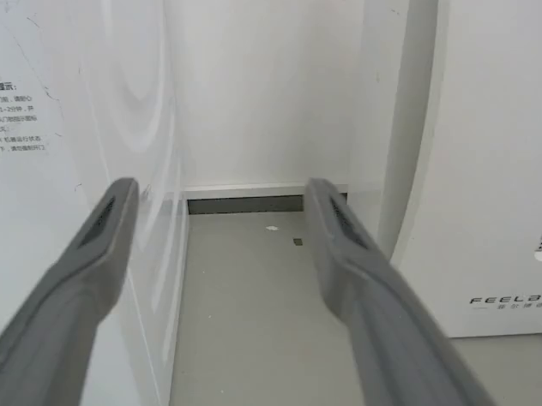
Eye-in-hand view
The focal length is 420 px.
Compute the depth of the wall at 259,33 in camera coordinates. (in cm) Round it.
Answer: The camera is 72 centimetres from the wall at 259,33.
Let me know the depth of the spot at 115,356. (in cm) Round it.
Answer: I'd estimate 38 centimetres.
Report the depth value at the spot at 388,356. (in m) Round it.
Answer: The camera is 0.08 metres from the spot at 388,356.
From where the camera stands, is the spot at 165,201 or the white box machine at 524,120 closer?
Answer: The white box machine at 524,120 is nearer the lens.
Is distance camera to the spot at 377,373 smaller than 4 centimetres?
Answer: No
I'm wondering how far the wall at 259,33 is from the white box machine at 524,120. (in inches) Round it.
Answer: That's roughly 17 inches.
